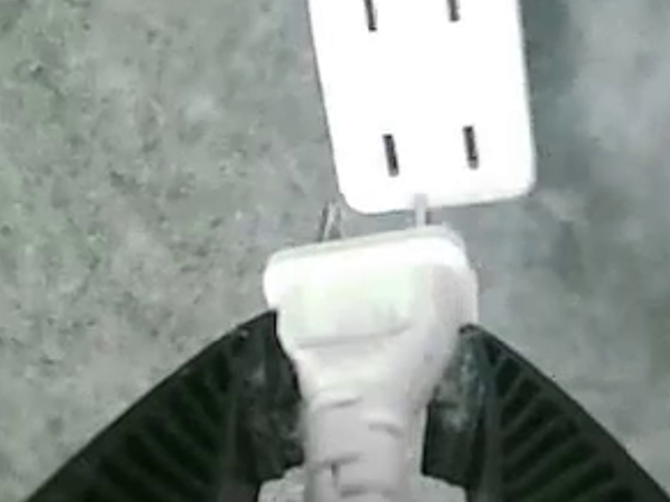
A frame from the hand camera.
Measured from the camera, the point at x=397, y=459 is 12 centimeters away.
From the look of it, the point at x=427, y=81 is 16 centimeters from the camera.
As for the point at x=530, y=443 and the point at x=397, y=95, the farther away is the point at x=397, y=95.
